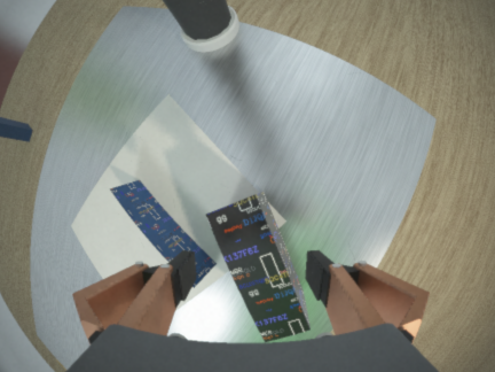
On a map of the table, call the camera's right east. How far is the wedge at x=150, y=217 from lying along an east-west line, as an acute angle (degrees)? 43 degrees
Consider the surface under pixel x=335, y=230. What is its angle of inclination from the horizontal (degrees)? 0 degrees
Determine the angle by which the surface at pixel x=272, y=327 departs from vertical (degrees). 90 degrees
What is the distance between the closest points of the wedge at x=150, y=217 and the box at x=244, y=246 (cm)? 4.5 cm
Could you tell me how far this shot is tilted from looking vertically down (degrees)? 9 degrees
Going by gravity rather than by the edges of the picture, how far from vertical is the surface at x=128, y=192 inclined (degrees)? 19 degrees
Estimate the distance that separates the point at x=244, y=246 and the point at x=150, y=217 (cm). 14.3 cm
